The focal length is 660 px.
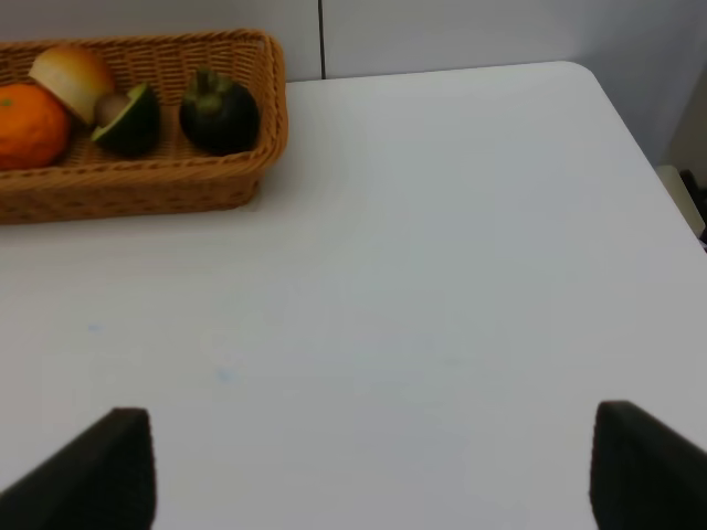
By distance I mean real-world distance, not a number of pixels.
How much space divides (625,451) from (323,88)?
60.1cm

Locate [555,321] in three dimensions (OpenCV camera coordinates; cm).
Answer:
(14.0, 3.7, 46.1)

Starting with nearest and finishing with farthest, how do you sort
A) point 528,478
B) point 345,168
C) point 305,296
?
point 528,478 → point 305,296 → point 345,168

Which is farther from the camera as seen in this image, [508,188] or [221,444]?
[508,188]

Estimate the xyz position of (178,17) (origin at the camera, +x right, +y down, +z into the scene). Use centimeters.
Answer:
(-16.0, -23.1, 61.7)

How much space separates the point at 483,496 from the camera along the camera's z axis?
0.38 metres

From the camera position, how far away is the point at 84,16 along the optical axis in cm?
60.9

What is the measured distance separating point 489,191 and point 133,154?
299 mm

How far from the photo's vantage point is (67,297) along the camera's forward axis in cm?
48.8

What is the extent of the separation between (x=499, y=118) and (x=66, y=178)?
0.38m

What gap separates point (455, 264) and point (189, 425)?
0.22m

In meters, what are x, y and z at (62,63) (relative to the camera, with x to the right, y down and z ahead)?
(-0.234, -0.165, 0.543)

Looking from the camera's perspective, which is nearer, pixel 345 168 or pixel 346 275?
pixel 346 275

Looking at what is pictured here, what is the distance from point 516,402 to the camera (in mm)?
419

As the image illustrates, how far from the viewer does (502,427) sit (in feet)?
1.34

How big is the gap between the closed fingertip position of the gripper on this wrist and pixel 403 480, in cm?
28.3

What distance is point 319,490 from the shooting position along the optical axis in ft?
1.26

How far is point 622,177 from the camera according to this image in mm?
562

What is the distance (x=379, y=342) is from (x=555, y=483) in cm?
13.9

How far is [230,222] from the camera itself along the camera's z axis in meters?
0.54

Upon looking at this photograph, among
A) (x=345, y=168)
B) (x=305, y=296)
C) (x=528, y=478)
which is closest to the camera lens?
(x=528, y=478)

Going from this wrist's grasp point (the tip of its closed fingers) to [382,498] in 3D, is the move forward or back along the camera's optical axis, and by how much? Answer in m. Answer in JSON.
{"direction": "forward", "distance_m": 0.260}

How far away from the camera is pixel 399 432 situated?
1.334 ft

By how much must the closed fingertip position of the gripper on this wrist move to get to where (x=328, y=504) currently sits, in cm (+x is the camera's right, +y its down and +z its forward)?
(-1.8, 10.2, 25.9)

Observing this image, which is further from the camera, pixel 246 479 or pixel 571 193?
pixel 571 193

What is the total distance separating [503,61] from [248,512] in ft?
1.67

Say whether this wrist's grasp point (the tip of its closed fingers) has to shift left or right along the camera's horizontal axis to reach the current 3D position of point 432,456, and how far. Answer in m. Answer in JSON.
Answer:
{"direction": "right", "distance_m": 0.043}
